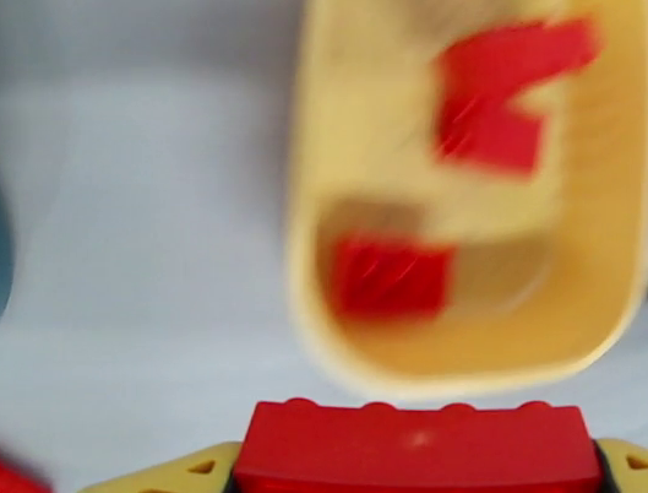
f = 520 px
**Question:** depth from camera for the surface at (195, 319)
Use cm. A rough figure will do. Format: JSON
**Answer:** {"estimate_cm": 22}

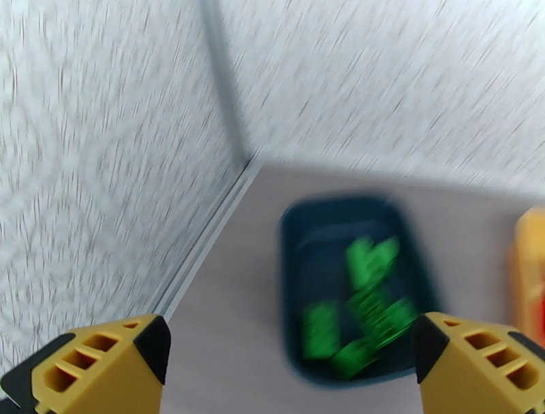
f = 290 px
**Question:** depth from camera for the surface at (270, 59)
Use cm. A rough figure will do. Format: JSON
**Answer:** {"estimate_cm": 48}

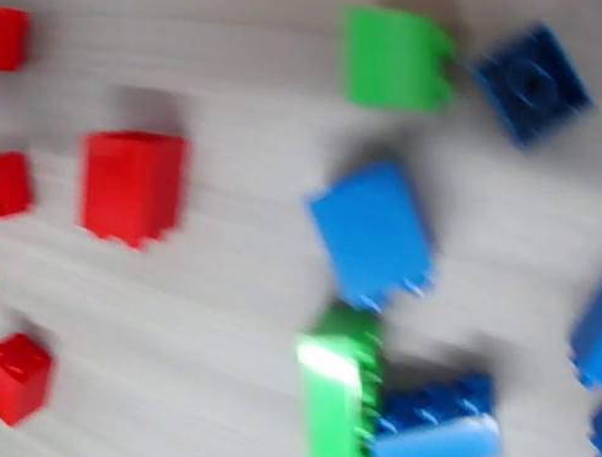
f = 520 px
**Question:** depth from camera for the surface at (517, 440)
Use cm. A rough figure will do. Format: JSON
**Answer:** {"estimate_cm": 19}

